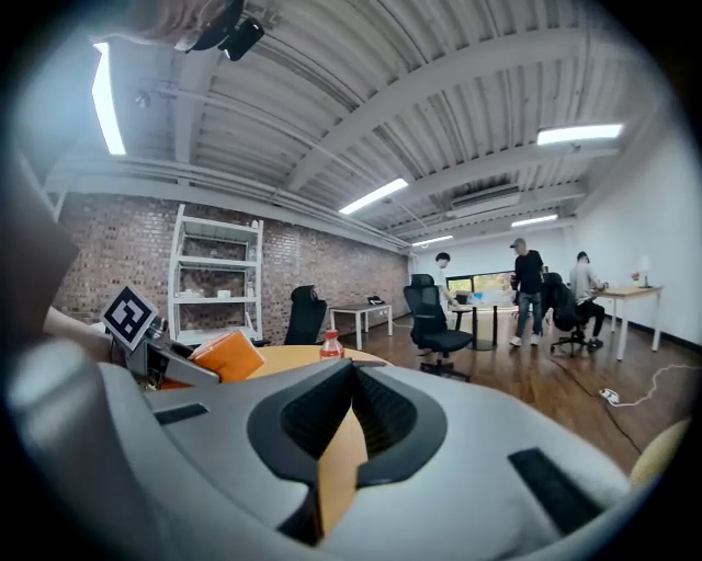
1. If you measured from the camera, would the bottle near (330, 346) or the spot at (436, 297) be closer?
bottle near (330, 346)
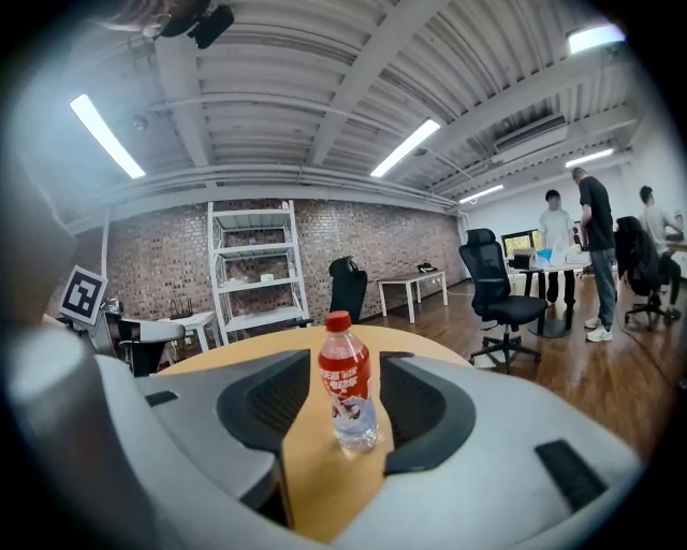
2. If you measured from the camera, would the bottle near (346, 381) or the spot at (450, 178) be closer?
bottle near (346, 381)
